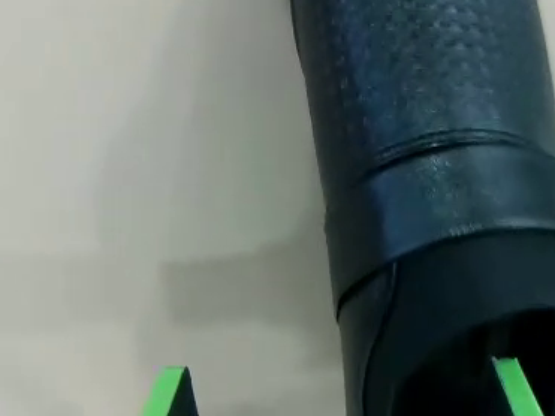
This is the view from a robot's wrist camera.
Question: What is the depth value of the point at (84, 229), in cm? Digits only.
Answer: 19.9

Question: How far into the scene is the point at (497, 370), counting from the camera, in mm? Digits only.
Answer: 131

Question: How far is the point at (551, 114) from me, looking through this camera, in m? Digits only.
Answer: 0.134

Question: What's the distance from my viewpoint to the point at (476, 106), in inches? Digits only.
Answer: 4.8

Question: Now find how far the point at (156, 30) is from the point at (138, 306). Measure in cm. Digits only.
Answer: 10.4

